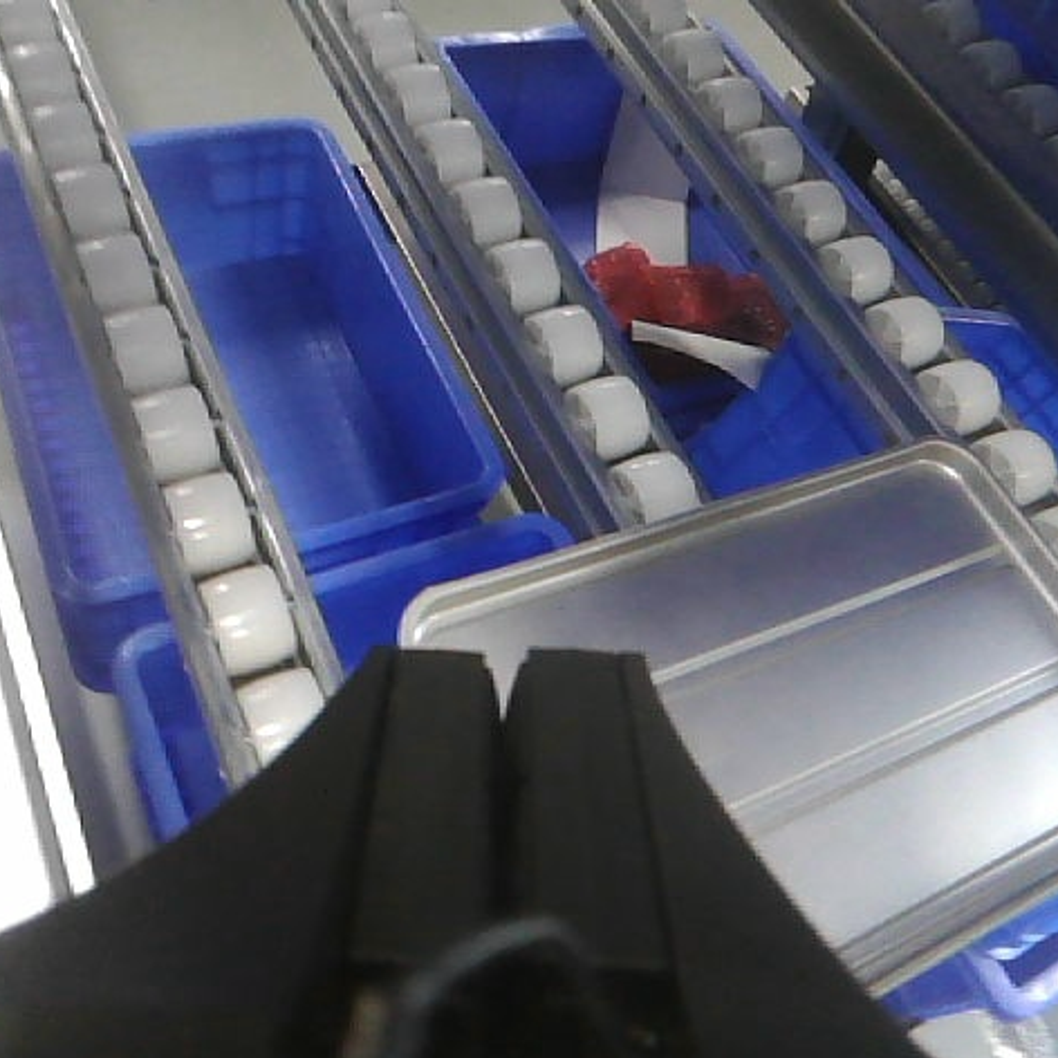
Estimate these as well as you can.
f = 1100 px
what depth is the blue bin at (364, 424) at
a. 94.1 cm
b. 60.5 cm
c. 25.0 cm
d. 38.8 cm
a.
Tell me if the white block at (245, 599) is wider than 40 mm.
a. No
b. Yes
a.
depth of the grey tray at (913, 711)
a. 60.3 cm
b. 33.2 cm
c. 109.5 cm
b.
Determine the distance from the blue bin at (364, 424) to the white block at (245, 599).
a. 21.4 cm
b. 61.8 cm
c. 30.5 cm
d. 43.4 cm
b.
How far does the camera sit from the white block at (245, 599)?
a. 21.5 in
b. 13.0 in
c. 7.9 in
b.
